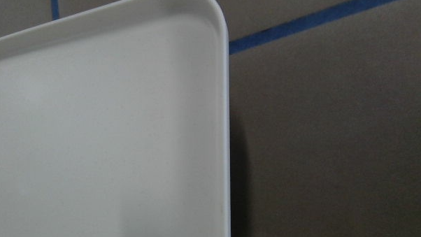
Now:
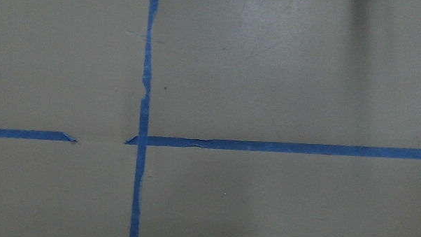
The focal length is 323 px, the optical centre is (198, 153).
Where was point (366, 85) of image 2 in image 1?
out of view
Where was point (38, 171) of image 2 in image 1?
[399, 57]
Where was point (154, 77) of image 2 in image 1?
out of view
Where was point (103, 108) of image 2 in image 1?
out of view
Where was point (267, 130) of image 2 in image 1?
out of view
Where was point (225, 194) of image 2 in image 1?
out of view
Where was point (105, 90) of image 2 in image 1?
out of view
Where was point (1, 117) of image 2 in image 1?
[296, 1]
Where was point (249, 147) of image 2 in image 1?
out of view
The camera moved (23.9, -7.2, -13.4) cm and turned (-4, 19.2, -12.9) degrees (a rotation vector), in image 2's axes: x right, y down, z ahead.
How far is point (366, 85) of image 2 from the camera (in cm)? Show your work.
In image 1: out of view, so can't triangulate
Depth ≈ 32.3 cm
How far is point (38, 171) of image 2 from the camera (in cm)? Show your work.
In image 1: (399, 57)
Lens distortion: small
Without the rotation = (399, 57) rotated by (4, -19.2, 12.9) degrees = (289, 78)
Shift in x = 289 - 38 = 251 px
Pixels from centre = 289 - 198 = 91 px
Depth = (focal length · move right - pixels from centre · move ahead) / shift = (323 · 23.9 - 91 · (-13.4)) / 251 = (7719.7 - (-1219.4)) / 251 = 8939.1 / 251 = 35.6 cm
